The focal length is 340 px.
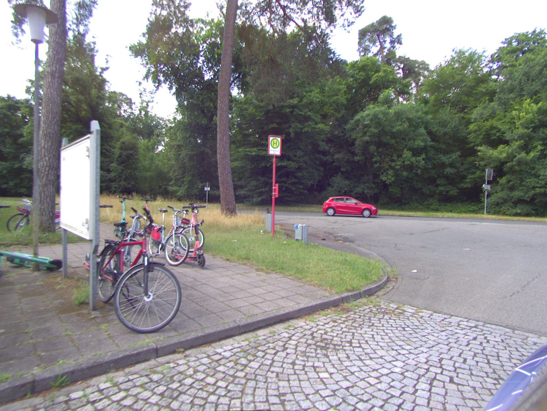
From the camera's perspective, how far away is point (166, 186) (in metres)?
36.7

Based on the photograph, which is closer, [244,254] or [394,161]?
[244,254]

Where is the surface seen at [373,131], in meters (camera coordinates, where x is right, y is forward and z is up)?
(9.80, 33.88, 7.04)

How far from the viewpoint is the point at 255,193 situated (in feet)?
114

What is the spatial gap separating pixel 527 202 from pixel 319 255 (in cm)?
3359

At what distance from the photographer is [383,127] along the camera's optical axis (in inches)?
1342

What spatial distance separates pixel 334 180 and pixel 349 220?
18578 millimetres

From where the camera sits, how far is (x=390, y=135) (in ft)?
121

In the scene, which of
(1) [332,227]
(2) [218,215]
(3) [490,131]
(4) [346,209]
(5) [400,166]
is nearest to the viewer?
(2) [218,215]

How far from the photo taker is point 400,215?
26.9 meters

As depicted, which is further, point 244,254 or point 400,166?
point 400,166

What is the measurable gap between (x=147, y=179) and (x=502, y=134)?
39.1 metres

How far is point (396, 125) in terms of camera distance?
34.2m

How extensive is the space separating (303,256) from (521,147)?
3437cm

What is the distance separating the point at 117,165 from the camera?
3955 centimetres

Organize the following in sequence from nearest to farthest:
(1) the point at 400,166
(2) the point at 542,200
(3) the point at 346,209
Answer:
(3) the point at 346,209
(2) the point at 542,200
(1) the point at 400,166

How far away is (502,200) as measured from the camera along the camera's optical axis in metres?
33.7

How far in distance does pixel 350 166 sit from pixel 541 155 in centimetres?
1707

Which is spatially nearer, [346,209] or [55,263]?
[55,263]

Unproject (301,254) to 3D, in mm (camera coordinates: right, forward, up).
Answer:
(647, 8095, -1124)

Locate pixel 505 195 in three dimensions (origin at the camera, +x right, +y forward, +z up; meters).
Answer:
(21.79, 33.41, 0.91)

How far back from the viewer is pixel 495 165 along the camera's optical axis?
3557 centimetres

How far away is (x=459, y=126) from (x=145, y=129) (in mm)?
56562
